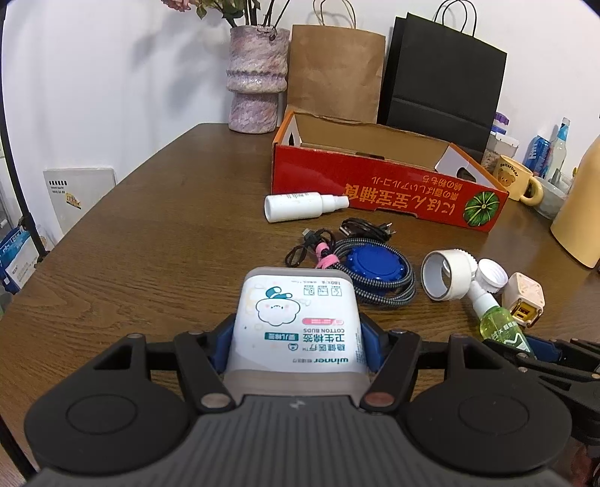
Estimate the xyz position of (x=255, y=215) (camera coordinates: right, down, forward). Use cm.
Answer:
(-4.9, -3.8, 31.1)

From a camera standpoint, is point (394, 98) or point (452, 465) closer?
point (452, 465)

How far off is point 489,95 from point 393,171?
42.1cm

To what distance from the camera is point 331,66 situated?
506 mm

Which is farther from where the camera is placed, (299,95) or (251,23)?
(299,95)

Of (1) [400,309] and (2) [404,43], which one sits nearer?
(1) [400,309]

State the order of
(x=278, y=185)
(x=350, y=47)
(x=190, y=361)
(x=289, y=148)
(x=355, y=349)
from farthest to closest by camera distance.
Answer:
(x=350, y=47) → (x=278, y=185) → (x=289, y=148) → (x=355, y=349) → (x=190, y=361)

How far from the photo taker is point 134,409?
48 mm

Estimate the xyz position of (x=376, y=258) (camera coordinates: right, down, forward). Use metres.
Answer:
(0.070, 0.008, 0.247)

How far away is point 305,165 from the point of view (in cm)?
31.3

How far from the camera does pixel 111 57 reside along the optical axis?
51.9 cm

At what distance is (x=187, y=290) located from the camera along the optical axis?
0.708 feet

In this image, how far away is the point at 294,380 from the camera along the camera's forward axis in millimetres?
102

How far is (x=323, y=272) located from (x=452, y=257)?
13.8 centimetres

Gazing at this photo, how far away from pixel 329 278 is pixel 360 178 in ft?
0.69

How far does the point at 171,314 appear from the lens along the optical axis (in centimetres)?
19.5

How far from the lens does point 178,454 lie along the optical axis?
0.04 m

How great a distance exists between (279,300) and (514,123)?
856 millimetres

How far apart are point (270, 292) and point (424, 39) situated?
0.59 meters

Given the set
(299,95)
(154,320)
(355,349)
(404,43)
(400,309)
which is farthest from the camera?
(299,95)

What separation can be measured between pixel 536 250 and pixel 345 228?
35.6cm

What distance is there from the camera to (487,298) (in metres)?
0.21

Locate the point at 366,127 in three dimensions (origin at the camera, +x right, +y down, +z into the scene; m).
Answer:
(0.130, -0.234, 0.489)
